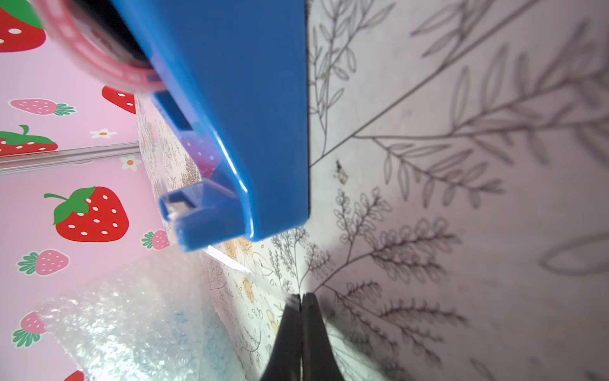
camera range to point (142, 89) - 6.3 centimetres
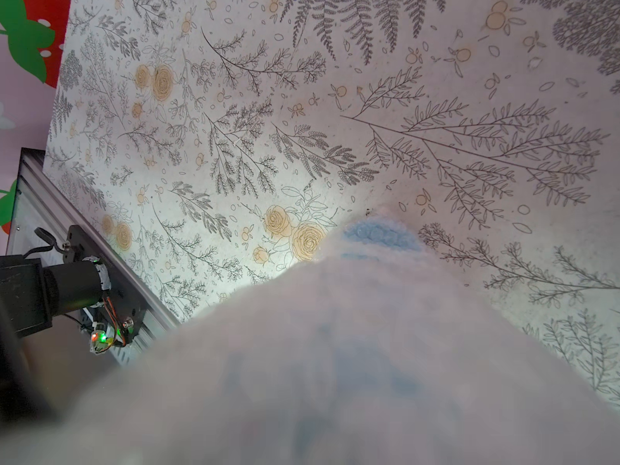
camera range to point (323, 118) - 23.0 centimetres
